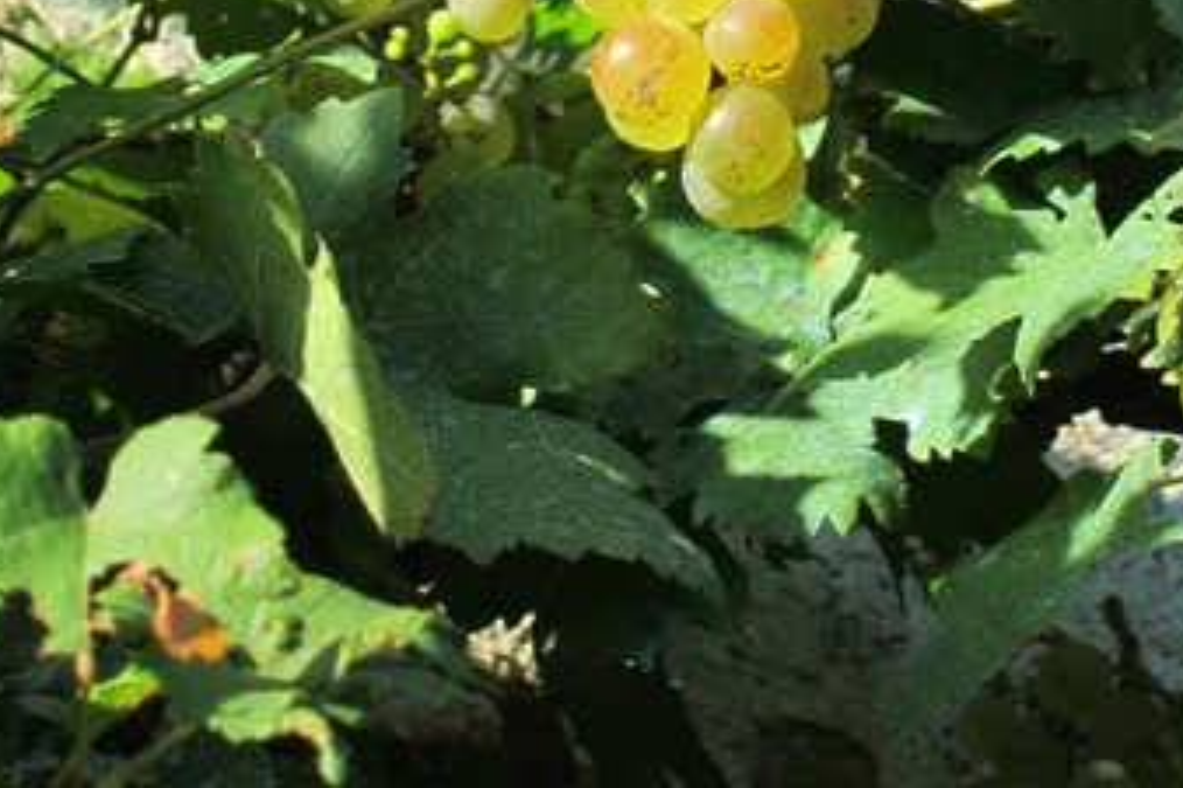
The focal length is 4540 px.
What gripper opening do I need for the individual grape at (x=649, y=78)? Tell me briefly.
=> About 0.019 meters.
